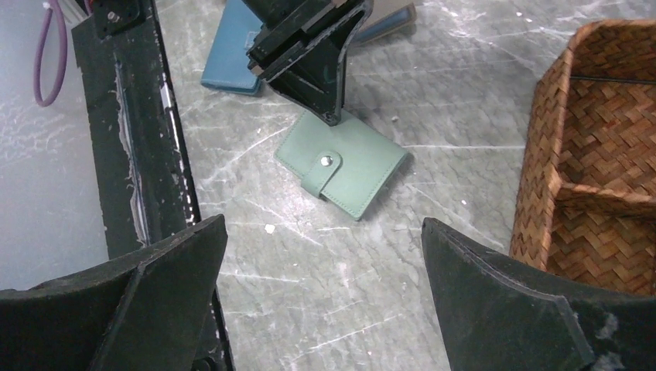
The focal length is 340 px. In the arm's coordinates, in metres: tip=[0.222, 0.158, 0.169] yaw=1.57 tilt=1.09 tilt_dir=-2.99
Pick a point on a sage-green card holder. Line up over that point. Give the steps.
Sage-green card holder: pixel (343, 158)
Where the gripper would land: (377, 239)
Offset right in the image: about -0.027 m
Offset up in the image: about 0.072 m
Image right, in the arm's axes = (cos(yaw), sin(yaw)) = (cos(1.57), sin(1.57)) = (0.001, 1.000)
Image up, in the arm's axes = (-sin(yaw), cos(yaw)) = (-1.000, 0.001)
Move = offset right * image right + offset up * image up = -0.027 * (0.001, 1.000) + 0.072 * (-1.000, 0.001) = (-0.072, -0.027) m
New position = tip + move = (0.222, 0.158) + (-0.072, -0.027) = (0.150, 0.131) m
Distance to move = sqrt((-0.072)^2 + (-0.027)^2) = 0.077 m
Lined up to begin with (within 0.02 m)? 0.077 >= 0.02, so no
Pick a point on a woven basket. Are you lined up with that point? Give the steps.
Woven basket: pixel (584, 232)
Where the gripper would land: (377, 239)
Offset right in the image: about 0.161 m
Offset up in the image: about 0.004 m
Image right, in the arm's axes = (cos(yaw), sin(yaw)) = (cos(1.57), sin(1.57)) = (0.001, 1.000)
Image up, in the arm's axes = (-sin(yaw), cos(yaw)) = (-1.000, 0.001)
Move = offset right * image right + offset up * image up = 0.161 * (0.001, 1.000) + 0.004 * (-1.000, 0.001) = (-0.004, 0.161) m
New position = tip + move = (0.222, 0.158) + (-0.004, 0.161) = (0.218, 0.319) m
Distance to move = sqrt((-0.004)^2 + 0.161^2) = 0.161 m
Lined up (within 0.02 m)? 0.161 >= 0.02, so no
